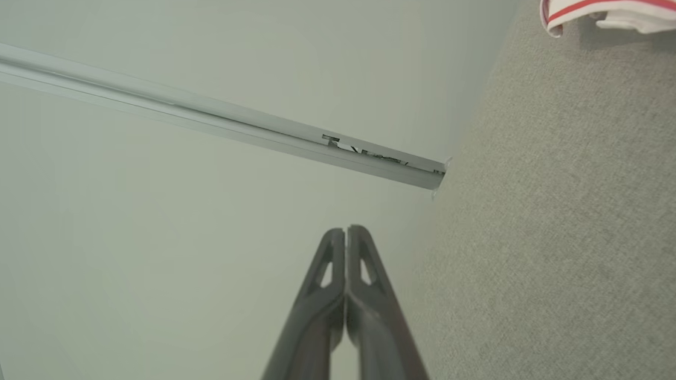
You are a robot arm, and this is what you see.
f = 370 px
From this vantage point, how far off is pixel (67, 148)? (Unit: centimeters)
roughly 77.6 cm
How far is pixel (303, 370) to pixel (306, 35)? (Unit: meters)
roughly 0.687 m
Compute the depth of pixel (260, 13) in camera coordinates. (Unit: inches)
roughly 25.9 in
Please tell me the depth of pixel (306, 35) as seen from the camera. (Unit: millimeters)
roughly 672 mm
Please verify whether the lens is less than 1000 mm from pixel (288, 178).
yep
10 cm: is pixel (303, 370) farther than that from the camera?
nope
